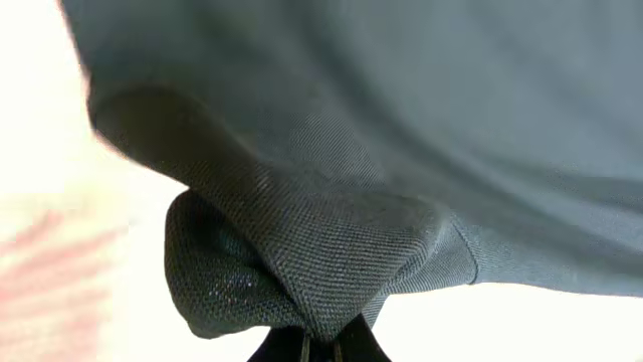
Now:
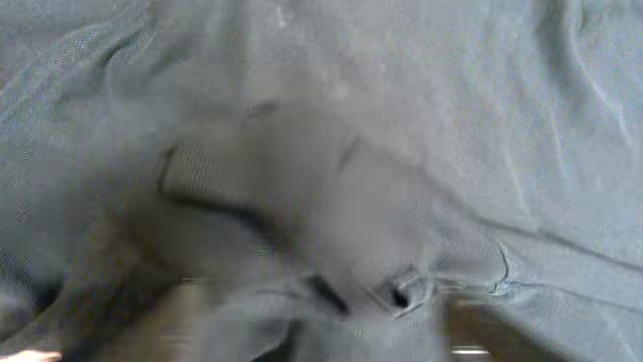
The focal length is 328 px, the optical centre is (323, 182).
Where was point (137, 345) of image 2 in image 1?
on the gripper
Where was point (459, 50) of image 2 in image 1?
out of view
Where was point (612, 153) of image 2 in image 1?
out of view
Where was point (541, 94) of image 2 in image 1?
out of view
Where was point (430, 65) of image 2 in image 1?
out of view
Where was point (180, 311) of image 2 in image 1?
on the gripper
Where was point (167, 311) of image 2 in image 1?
on the gripper
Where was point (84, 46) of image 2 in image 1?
out of view
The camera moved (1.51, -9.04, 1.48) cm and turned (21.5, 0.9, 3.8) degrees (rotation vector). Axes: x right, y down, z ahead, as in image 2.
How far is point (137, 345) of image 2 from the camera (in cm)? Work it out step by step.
In image 1: it moves with the camera, so can't triangulate
Depth ≈ 6.7 cm
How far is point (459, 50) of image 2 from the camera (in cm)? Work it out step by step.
In image 1: out of view, so can't triangulate
Depth ≈ 18.9 cm
